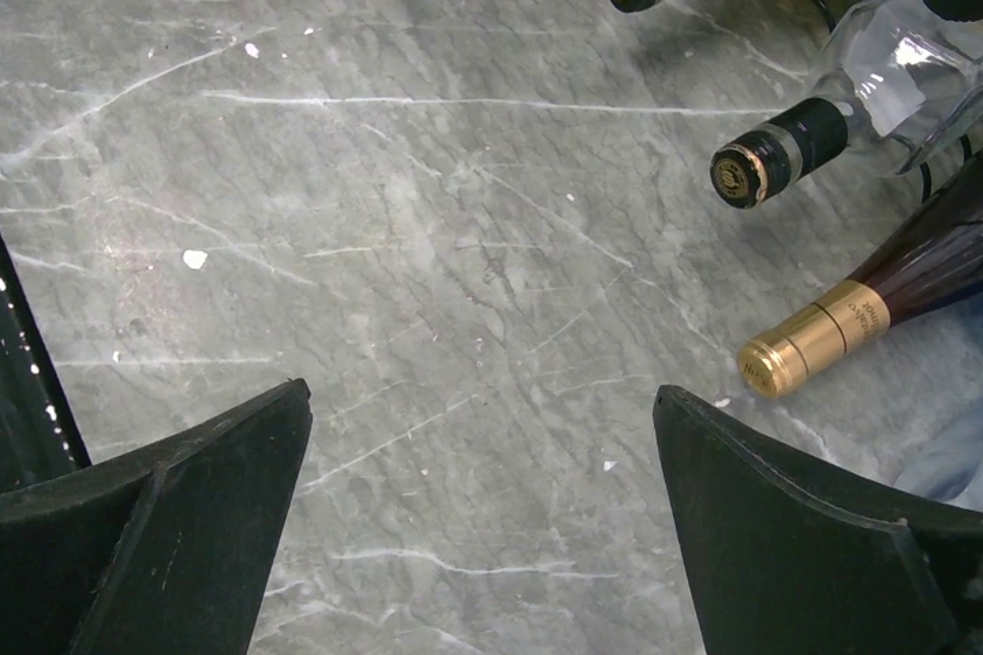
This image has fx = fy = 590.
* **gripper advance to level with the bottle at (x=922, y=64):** 16.3cm
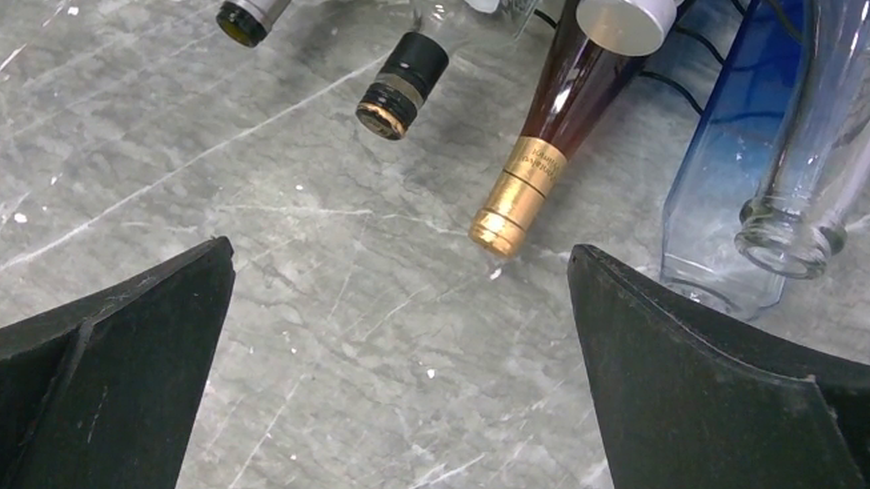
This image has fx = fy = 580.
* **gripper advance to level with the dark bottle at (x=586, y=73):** 16.8cm
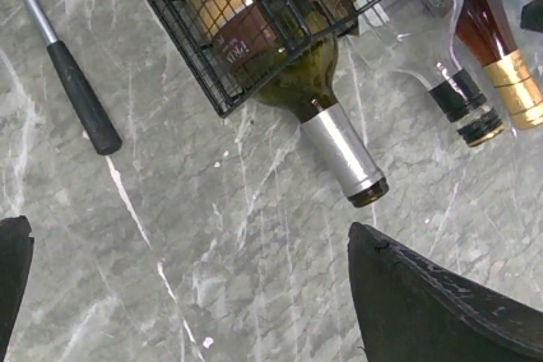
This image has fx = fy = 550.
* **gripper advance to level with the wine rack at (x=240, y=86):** 19.6cm
